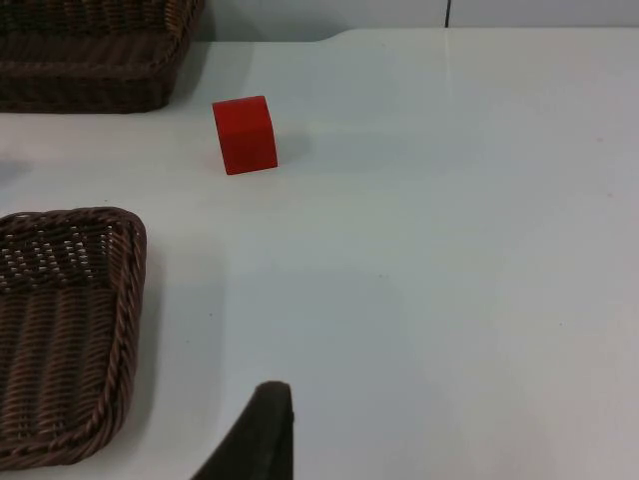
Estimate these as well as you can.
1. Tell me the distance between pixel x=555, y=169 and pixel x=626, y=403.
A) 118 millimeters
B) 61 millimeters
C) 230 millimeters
C) 230 millimeters
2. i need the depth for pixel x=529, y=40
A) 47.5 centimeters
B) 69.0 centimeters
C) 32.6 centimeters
B) 69.0 centimeters
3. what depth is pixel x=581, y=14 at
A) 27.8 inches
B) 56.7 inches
A) 27.8 inches
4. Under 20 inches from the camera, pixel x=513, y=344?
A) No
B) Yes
B) Yes
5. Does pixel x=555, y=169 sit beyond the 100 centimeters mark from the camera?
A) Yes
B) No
B) No
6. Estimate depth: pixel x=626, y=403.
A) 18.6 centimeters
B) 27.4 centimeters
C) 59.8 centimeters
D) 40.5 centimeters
D) 40.5 centimeters
